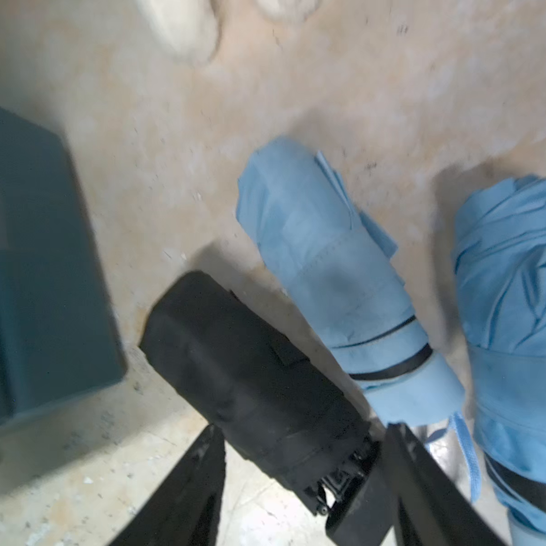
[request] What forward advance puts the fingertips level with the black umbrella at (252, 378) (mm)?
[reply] 63 millimetres
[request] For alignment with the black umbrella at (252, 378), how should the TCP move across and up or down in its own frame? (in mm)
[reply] Left 23 millimetres, down 38 millimetres
